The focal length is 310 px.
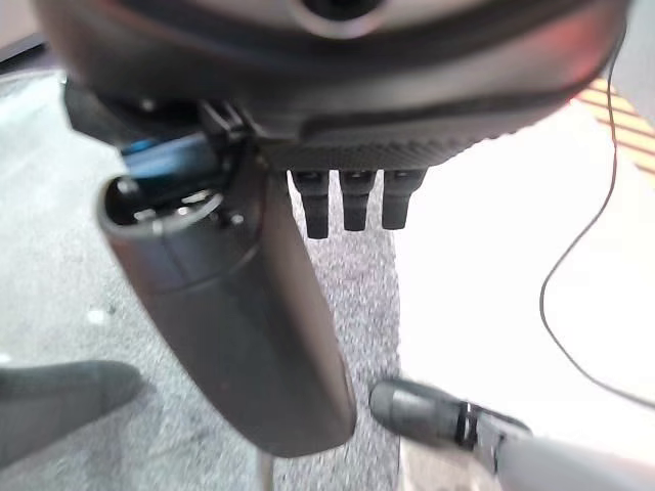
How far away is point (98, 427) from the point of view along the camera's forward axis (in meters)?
0.431

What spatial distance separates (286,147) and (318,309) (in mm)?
40

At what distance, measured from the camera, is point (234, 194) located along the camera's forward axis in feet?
0.165

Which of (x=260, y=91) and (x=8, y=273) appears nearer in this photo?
(x=260, y=91)

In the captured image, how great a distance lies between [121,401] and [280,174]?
20.15 inches

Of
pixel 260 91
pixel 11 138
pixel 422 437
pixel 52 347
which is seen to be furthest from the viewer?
pixel 11 138

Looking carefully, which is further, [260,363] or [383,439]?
[383,439]

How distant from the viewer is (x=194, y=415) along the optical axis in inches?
16.93

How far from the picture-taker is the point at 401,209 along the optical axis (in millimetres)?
144

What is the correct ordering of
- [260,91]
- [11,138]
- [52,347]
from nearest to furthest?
1. [260,91]
2. [52,347]
3. [11,138]

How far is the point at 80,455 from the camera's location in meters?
0.419

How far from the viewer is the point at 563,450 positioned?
9.06 inches

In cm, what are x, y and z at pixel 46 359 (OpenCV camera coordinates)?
(-44.9, 16.4, 48.3)

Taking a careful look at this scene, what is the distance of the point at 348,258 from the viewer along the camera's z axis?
20.51 inches

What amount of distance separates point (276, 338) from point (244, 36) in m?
0.051

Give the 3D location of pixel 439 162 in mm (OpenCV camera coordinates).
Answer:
(28, -24, 78)

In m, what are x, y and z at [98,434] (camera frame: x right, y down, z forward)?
(-0.323, 0.250, 0.428)

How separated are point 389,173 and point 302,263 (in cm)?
6.7

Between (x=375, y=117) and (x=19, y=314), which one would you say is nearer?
(x=375, y=117)

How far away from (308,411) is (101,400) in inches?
18.79

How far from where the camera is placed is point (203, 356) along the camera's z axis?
0.200ft

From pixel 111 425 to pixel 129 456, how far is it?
5.3 centimetres

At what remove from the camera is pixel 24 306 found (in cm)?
52.9
